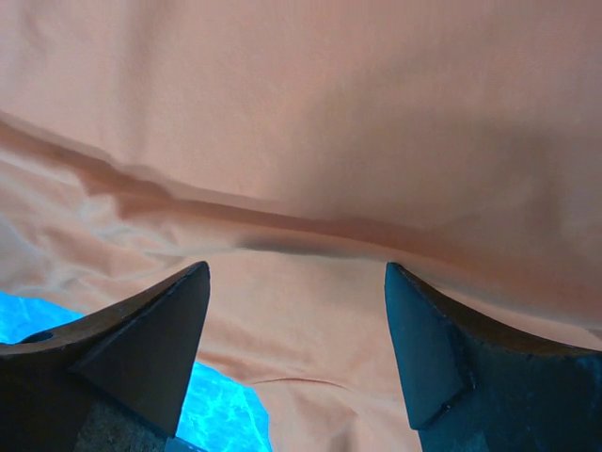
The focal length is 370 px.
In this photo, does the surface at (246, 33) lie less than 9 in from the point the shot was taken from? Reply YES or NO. YES
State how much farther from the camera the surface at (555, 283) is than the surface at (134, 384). ~1.8 in
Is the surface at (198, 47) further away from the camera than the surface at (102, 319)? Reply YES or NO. YES
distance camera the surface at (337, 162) ~5.6 in
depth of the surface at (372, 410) ~8.6 in
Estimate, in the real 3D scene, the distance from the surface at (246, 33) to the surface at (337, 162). ~2.2 in
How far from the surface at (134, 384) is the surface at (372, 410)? ~6.7 in
